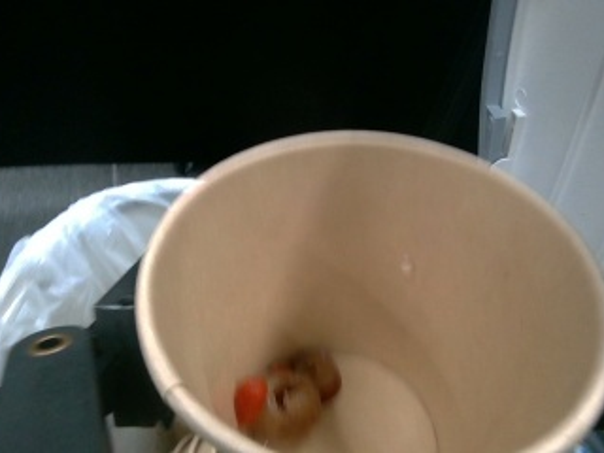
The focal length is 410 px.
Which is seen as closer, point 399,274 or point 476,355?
point 476,355

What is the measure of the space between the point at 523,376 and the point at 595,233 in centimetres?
8.6

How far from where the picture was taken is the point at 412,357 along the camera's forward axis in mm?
132

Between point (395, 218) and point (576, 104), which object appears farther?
point (576, 104)

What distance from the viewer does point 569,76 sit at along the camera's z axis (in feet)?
0.489

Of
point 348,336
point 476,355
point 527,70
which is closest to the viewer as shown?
point 476,355

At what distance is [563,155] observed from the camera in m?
0.154

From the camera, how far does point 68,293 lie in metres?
0.175

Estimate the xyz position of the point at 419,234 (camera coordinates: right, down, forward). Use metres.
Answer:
(0.031, 0.002, 0.108)

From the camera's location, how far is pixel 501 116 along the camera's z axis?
185 mm

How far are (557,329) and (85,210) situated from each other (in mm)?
186

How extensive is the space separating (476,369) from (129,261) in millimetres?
174

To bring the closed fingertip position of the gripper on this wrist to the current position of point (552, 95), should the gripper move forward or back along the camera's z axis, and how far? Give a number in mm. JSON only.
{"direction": "forward", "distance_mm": 47}

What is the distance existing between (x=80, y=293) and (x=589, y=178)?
20.7 cm

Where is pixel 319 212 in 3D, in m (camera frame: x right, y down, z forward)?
(0.005, -0.004, 0.111)

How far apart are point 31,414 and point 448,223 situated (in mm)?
87

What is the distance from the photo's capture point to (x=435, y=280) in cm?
11.1

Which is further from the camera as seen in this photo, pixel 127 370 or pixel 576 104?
pixel 576 104

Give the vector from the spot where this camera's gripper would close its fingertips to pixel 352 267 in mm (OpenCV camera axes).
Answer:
(4, 6, 15)

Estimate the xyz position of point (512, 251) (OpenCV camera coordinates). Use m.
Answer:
(0.045, 0.005, 0.087)

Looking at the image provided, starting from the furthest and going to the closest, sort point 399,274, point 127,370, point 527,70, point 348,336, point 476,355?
point 527,70
point 348,336
point 399,274
point 476,355
point 127,370

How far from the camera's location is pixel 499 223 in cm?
8.9

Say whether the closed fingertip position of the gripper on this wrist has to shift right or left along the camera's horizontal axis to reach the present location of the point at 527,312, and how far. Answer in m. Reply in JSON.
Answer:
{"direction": "right", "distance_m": 0.035}

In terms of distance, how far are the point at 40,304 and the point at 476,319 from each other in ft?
0.521

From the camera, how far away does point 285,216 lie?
4.16 inches

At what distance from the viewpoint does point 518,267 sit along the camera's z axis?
86 mm

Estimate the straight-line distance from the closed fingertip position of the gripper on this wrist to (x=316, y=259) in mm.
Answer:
14
